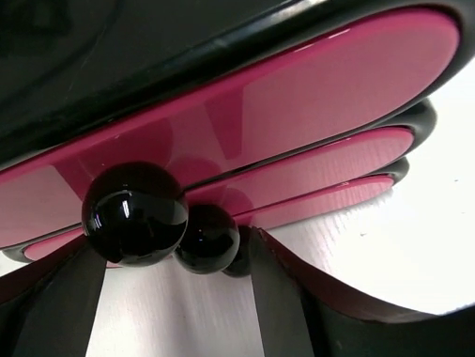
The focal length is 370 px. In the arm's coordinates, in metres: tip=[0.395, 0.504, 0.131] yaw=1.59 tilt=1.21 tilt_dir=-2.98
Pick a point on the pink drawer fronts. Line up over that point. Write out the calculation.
Pink drawer fronts: pixel (269, 87)
Where the gripper would land: (177, 236)
Offset right in the picture ≈ 0.047 m
Offset up in the picture ≈ 0.020 m
Picture right, in the arm's axes = (cos(yaw), sin(yaw)) = (cos(1.59), sin(1.59)) = (-0.019, 1.000)
Picture up, in the arm's axes = (-sin(yaw), cos(yaw)) = (-1.000, -0.019)
Move = offset right × picture right + offset up × picture up = 0.047 × (-0.019, 1.000) + 0.020 × (-1.000, -0.019) = (-0.021, 0.047) m
Goal = tip + move = (0.395, 0.504) + (-0.021, 0.047) = (0.374, 0.551) m
Length of the move = √((-0.021)² + 0.047²) = 0.051 m
Already lined up (within 0.02 m)? 0.051 ≥ 0.02, so no
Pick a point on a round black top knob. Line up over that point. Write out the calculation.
Round black top knob: pixel (135, 212)
Where the gripper would land: (177, 236)
Offset right in the picture ≈ 0.010 m (as if seen from straight overhead; perspective puts the point's pixel left of the landing spot)
Offset up in the picture ≈ -0.004 m
Picture right, in the arm's axes = (cos(yaw), sin(yaw)) = (cos(1.59), sin(1.59)) = (-0.019, 1.000)
Picture up, in the arm's axes = (-sin(yaw), cos(yaw)) = (-1.000, -0.019)
Move = offset right × picture right + offset up × picture up = 0.010 × (-0.019, 1.000) + (-0.004) × (-1.000, -0.019) = (0.004, 0.010) m
Goal = tip + move = (0.395, 0.504) + (0.004, 0.010) = (0.399, 0.514) m
Length of the move = √(0.004² + 0.010²) = 0.011 m
Already lined up (within 0.02 m)? 0.011 < 0.02, so yes
